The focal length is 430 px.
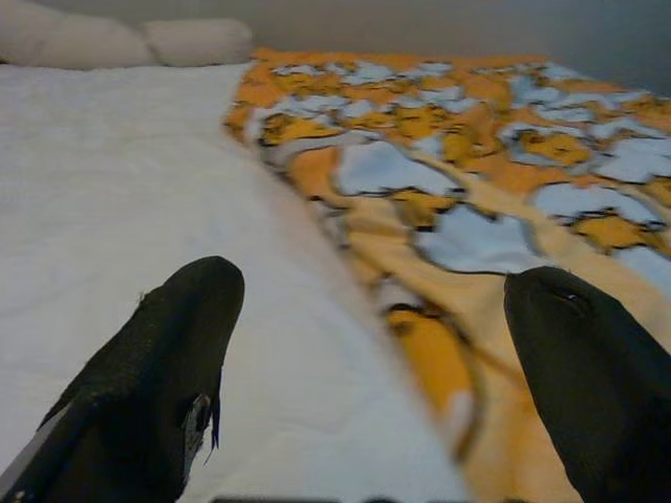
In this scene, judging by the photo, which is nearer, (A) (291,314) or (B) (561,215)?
(A) (291,314)

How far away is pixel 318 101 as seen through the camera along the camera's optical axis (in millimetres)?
819

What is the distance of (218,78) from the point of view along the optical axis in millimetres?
993

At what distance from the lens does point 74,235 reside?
1.490 feet

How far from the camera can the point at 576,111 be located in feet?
2.60

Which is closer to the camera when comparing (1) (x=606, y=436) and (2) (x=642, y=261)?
(1) (x=606, y=436)

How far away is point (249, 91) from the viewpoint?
87.4 centimetres

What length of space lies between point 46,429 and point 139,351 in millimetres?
14

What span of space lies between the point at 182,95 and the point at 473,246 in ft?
2.44

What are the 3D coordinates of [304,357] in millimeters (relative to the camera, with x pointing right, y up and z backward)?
(-25, -80, -324)

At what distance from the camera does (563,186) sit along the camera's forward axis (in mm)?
522

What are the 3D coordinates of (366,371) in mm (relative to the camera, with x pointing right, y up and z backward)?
(21, -88, -314)

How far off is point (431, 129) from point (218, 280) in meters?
0.69

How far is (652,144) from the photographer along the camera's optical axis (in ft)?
2.09

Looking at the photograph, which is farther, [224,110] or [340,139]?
[224,110]

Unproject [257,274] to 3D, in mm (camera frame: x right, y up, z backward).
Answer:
(-75, -21, -403)

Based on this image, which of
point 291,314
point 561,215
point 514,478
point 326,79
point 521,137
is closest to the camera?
point 514,478

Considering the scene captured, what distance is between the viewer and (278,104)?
80.5 centimetres

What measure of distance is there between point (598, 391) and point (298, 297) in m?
0.32

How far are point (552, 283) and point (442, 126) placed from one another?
2.270ft

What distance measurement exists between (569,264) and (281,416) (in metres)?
0.26

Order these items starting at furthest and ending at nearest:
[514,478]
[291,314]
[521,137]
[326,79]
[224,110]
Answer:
[326,79]
[224,110]
[521,137]
[291,314]
[514,478]

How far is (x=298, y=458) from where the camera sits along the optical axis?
0.884 feet
